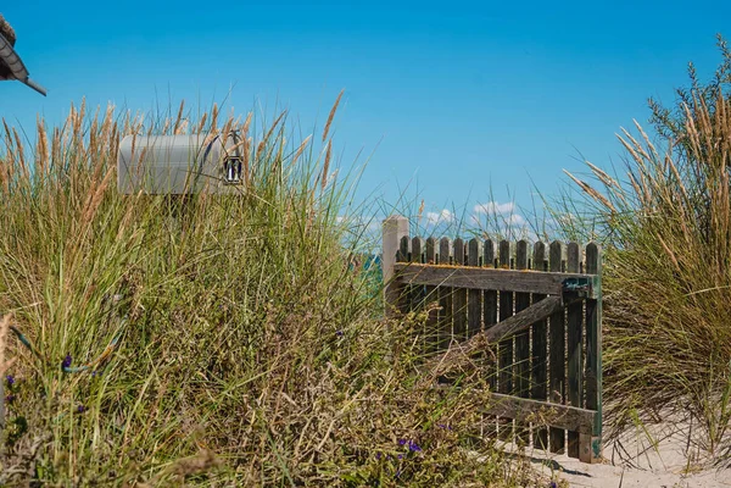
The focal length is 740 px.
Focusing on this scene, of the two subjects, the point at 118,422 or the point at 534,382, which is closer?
the point at 118,422

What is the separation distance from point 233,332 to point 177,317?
0.85ft

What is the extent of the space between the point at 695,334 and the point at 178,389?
3.94m

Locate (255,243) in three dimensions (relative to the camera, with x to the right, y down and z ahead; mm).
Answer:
(-607, -3, 4074)

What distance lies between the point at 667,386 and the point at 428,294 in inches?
73.9

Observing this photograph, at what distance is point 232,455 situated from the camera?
265 centimetres

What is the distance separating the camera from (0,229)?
4473 mm

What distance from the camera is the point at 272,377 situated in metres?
3.18

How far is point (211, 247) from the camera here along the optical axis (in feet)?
13.0

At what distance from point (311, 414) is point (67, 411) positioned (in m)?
0.85

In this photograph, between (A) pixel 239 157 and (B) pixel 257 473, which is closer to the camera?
(B) pixel 257 473

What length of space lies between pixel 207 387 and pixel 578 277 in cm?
281

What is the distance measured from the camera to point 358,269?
175 inches

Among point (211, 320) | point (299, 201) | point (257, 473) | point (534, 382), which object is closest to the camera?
point (257, 473)

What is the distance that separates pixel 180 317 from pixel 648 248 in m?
3.92

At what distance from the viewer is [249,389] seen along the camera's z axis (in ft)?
10.2

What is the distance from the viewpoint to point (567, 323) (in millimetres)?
5203

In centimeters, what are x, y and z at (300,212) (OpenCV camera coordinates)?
(-38, -18, 436)

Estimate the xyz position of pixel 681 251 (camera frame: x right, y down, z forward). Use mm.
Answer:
(2445, 61, 5719)

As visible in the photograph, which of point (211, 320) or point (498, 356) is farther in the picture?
point (498, 356)

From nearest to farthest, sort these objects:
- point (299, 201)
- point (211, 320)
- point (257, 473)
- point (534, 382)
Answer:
point (257, 473) → point (211, 320) → point (299, 201) → point (534, 382)

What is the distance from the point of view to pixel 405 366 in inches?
154

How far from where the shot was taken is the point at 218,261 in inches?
154
